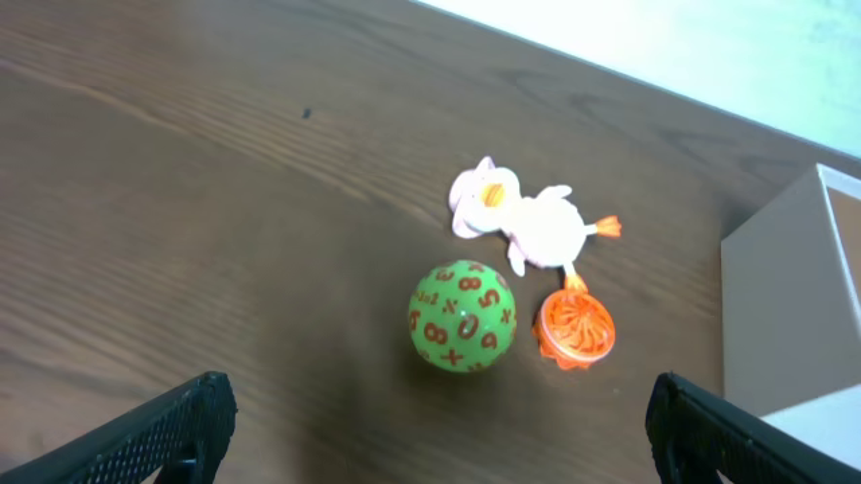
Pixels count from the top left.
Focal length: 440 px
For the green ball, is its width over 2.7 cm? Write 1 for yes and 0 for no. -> 1
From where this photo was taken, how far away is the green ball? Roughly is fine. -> 24 cm
